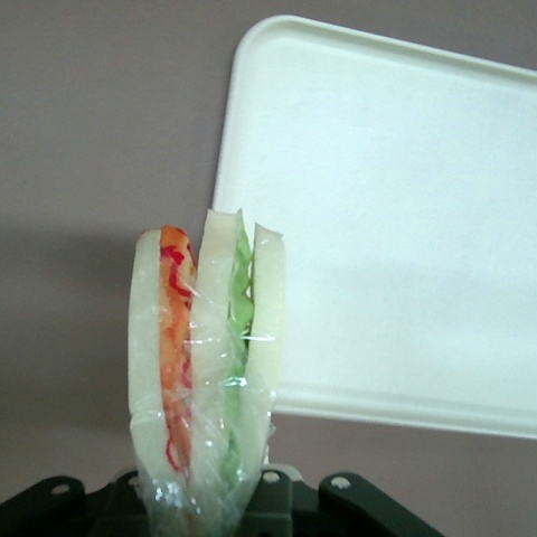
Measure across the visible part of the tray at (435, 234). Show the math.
Actual size ≈ 27.4 cm
Edges: (408, 426), (447, 53)
Apparent size = sqrt((447 - 408)^2 + (426 - 53)^2) = 375 px
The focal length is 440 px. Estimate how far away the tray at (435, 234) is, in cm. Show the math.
Depth = focal length * actual size / apparent size = 440 * 27.4 / 375 = 32.1 cm
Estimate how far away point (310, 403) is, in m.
0.323
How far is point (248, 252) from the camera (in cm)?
12.6
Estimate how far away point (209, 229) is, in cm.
12.7
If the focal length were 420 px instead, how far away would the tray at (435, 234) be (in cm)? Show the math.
Depth = focal length * actual size / apparent size = 420 * 27.4 / 375 = 30.7 cm
